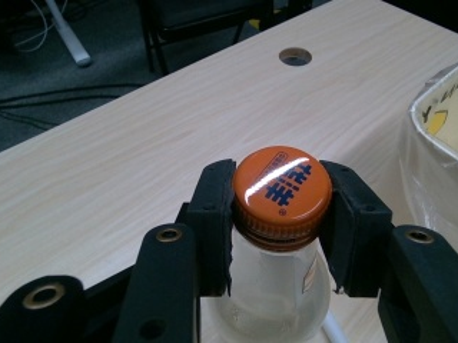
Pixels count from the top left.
The orange cap at (282, 189) is the goal: which vertical direction on screen gets the white tube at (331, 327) there?
A: up
B: down
A
Keeping the camera still, which direction would the white tube have to move to be centred left-to-right in the image? Choose left or right.
A: left
B: right
A
The white tube is the goal; which way does the orange cap at (282, 189) move relative to the camera: farther or closer?
A: farther
B: closer
A
